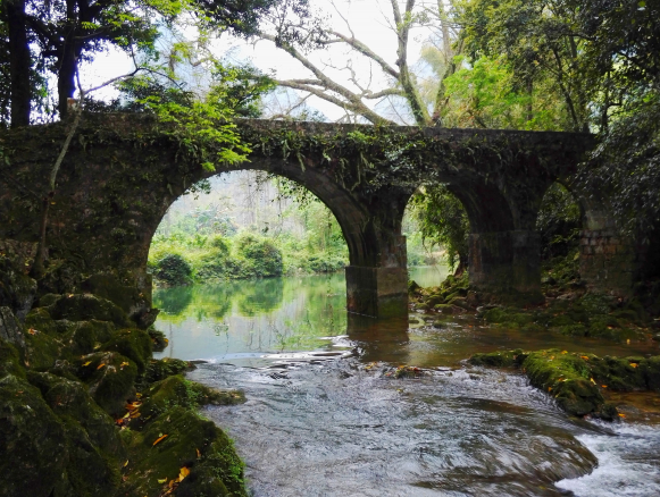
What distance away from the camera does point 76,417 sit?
254cm

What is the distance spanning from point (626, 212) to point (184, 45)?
7.09 metres

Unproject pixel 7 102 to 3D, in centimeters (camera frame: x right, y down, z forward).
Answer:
(-630, -285, 1103)

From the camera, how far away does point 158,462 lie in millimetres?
2961

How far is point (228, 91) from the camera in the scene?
35.4 feet

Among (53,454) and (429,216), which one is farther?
(429,216)

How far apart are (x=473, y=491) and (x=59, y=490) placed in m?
2.43

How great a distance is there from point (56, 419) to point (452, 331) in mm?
8638

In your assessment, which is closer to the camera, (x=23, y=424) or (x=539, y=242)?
(x=23, y=424)

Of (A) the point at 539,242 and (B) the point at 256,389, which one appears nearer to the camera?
(B) the point at 256,389

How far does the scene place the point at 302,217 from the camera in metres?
30.7

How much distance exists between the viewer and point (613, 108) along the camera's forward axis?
50.8ft

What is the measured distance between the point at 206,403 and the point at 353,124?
22.6ft

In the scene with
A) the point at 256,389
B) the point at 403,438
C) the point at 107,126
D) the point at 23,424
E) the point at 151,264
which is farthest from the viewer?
the point at 151,264

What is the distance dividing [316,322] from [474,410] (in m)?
7.10

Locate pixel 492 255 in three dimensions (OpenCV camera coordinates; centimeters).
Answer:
(377, 17, 1257)

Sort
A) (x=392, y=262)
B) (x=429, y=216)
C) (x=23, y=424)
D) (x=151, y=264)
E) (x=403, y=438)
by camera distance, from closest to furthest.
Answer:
(x=23, y=424) → (x=403, y=438) → (x=392, y=262) → (x=429, y=216) → (x=151, y=264)

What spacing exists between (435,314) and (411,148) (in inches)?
156

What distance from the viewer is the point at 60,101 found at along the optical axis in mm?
10608

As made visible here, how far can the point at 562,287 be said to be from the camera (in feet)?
43.1

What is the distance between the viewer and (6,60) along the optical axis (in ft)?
34.9

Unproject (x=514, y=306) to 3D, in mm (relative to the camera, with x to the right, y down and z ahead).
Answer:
(4022, 1277, 11822)

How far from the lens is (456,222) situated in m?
15.5
